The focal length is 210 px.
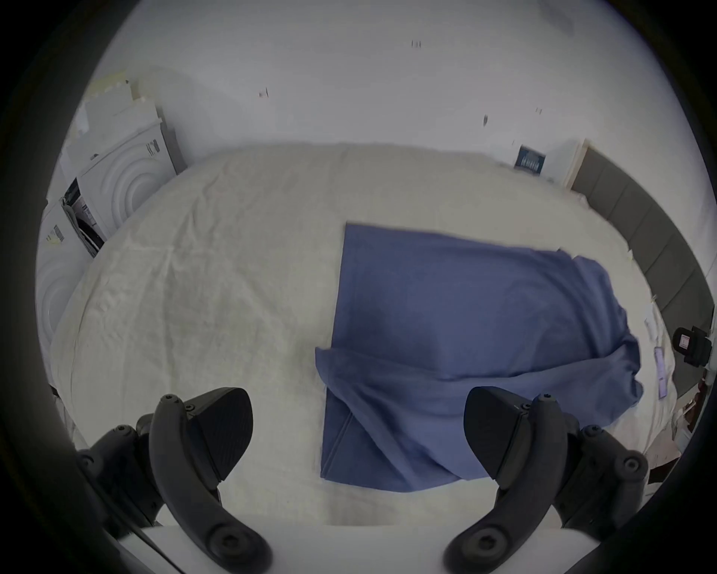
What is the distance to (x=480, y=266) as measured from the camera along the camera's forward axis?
0.299 metres

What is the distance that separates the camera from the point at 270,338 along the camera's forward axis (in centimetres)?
23.0

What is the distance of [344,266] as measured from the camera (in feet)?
0.959

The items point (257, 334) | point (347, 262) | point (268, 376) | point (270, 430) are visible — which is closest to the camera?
point (270, 430)

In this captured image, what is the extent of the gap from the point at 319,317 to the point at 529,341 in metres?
0.284

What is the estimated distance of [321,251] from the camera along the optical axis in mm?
311

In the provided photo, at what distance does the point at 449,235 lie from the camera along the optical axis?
0.338m

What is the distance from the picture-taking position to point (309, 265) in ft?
0.963

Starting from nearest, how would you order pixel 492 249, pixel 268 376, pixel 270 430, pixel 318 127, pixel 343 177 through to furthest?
pixel 270 430, pixel 268 376, pixel 492 249, pixel 343 177, pixel 318 127

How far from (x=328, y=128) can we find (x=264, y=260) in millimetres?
795

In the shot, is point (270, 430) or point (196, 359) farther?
point (196, 359)

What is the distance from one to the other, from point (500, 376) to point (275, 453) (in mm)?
261

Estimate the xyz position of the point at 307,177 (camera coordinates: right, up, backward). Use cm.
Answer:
(-13.1, 27.9, -47.9)

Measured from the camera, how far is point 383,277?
281 millimetres

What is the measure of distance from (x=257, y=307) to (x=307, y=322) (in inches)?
2.87

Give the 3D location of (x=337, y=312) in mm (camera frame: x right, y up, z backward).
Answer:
(-26, -30, -251)

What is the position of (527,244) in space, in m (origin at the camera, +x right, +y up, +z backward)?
(0.346, 0.088, -0.340)

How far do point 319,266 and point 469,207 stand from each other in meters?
0.348

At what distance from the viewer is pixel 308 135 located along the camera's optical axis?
30.59 inches

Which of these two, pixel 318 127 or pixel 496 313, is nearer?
pixel 496 313

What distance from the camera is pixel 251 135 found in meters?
0.764

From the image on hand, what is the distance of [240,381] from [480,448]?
230 millimetres

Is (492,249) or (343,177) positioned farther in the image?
(343,177)
